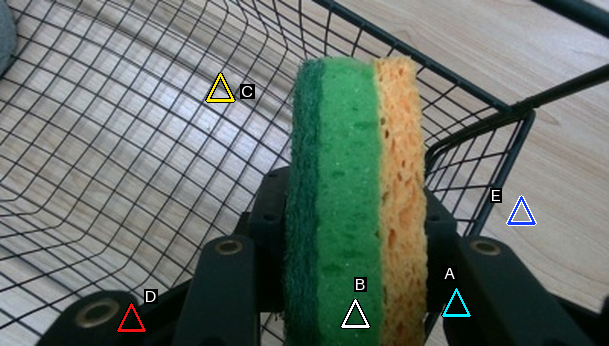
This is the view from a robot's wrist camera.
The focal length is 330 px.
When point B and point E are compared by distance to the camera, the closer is point B.
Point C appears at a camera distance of 184mm.
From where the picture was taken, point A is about 69mm away.
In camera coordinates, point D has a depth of 56mm.
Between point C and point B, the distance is 154mm.
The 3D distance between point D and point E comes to 192mm.
